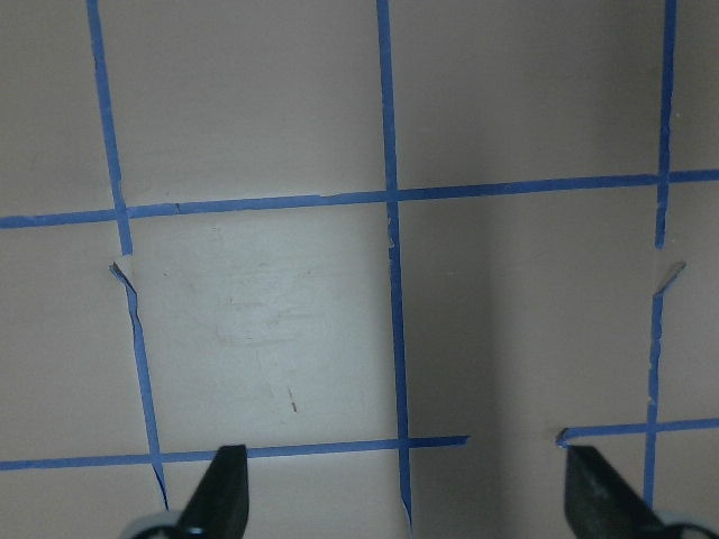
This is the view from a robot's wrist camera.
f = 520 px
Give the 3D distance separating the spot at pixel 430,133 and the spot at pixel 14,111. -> Around 36.2 centimetres
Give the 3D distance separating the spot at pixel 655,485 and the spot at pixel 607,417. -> Around 9.3 centimetres
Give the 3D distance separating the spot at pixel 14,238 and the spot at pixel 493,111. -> Around 44.3 centimetres
